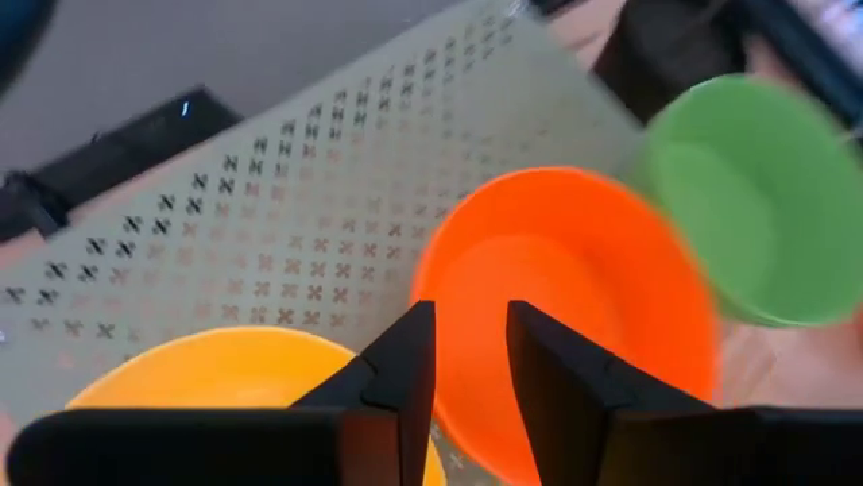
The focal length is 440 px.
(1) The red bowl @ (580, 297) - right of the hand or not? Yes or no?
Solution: yes
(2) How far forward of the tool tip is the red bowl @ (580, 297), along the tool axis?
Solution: ~79 millimeters
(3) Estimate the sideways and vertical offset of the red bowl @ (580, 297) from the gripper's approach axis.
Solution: right 55 millimeters, then down 32 millimeters
